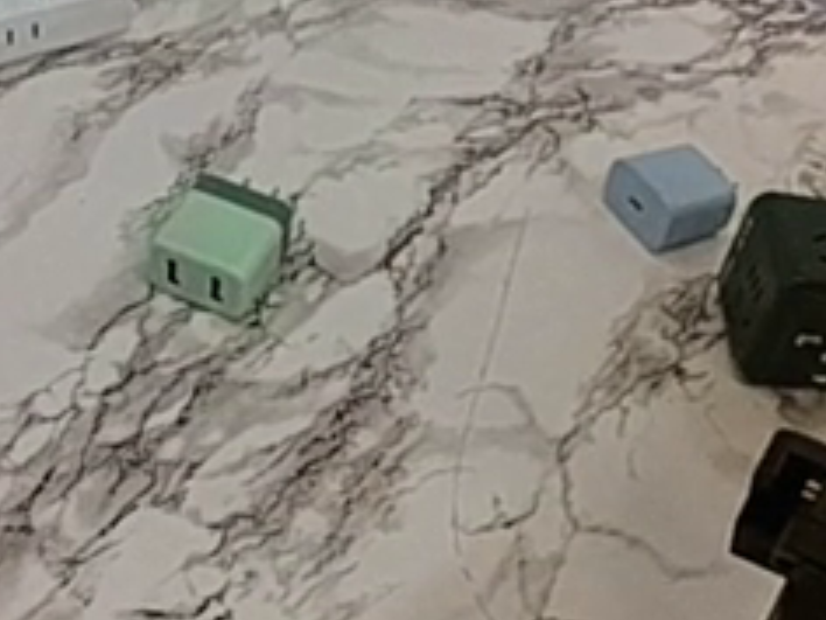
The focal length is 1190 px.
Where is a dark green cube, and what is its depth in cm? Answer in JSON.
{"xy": [813, 292], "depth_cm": 43.5}
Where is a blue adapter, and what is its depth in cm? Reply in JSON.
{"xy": [666, 204], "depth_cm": 50.3}
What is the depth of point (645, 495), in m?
0.405
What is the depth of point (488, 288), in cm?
47.2
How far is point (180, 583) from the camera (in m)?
0.332
